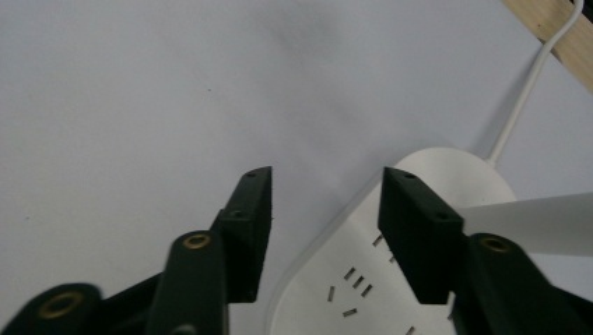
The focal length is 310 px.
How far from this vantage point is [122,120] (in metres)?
0.191

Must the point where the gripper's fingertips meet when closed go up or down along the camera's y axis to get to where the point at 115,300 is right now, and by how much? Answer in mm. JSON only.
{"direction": "down", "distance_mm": 21}

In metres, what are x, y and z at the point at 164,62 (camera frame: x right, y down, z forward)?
(-0.088, -0.071, 0.203)

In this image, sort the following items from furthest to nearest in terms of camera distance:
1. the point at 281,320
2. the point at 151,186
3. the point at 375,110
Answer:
1. the point at 375,110
2. the point at 151,186
3. the point at 281,320

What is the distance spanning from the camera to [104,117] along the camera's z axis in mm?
190

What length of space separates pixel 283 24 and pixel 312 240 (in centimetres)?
15.6

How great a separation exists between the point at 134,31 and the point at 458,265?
231mm

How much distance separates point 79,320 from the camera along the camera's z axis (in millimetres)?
50

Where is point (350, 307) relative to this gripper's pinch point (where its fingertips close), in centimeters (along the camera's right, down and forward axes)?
(1.9, 6.6, 4.5)

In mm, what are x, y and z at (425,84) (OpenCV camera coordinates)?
(98, -63, 229)

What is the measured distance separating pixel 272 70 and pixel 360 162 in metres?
0.089

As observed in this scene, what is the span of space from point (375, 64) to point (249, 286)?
0.198 metres

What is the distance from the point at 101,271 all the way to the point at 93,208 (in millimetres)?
37

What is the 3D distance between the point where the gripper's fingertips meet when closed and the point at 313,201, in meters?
0.086

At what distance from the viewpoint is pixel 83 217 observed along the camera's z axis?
0.176 metres

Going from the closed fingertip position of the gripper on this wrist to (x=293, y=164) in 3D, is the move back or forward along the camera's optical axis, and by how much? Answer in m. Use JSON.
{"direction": "forward", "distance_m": 0.088}

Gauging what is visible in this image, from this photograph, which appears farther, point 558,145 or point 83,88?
point 558,145

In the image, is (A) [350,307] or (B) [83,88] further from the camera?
(B) [83,88]

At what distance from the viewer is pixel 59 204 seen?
0.575 ft

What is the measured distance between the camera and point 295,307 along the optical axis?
153 mm

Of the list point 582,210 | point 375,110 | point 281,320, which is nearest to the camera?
point 582,210

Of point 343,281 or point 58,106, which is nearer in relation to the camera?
point 343,281

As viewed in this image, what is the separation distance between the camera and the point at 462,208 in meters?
0.171

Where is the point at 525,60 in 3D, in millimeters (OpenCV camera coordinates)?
(189, -88, 248)

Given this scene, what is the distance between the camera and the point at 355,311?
0.515 feet

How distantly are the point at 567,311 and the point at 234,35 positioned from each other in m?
0.221

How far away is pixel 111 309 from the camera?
6.0 centimetres
